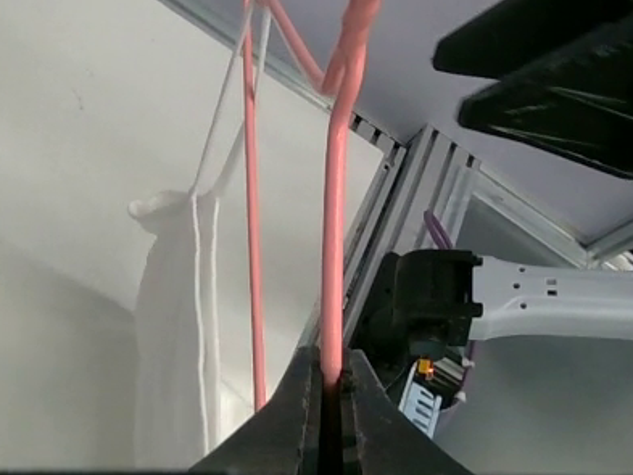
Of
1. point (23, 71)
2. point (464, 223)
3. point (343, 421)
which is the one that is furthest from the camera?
point (464, 223)

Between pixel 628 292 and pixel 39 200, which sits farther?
pixel 39 200

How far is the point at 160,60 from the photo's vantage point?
691 millimetres

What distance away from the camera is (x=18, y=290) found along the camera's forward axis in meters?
0.52

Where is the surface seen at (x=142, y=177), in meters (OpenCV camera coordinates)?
(-0.167, -0.057, 0.620)

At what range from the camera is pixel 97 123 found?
625mm

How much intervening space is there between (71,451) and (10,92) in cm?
33.5

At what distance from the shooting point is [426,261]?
544 millimetres

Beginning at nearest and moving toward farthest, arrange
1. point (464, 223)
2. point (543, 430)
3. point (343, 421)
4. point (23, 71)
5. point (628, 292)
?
point (343, 421) < point (628, 292) < point (23, 71) < point (543, 430) < point (464, 223)

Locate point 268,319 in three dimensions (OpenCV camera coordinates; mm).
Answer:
(-46, 80, 608)

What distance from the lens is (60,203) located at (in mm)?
573

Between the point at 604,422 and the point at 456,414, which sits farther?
the point at 604,422

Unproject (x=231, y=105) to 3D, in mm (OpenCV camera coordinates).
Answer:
(-92, -143, 703)

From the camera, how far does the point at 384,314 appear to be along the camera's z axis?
59.4 cm

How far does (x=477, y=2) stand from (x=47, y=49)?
43.8 centimetres

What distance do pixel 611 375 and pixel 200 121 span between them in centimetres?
59.0

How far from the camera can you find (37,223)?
1.826 ft

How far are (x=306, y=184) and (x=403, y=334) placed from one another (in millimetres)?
230

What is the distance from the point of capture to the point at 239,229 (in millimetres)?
639

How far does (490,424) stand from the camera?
0.67 meters

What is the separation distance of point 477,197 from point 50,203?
1.654 ft

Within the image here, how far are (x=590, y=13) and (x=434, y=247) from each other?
1.483ft

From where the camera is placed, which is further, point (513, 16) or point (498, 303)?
point (498, 303)
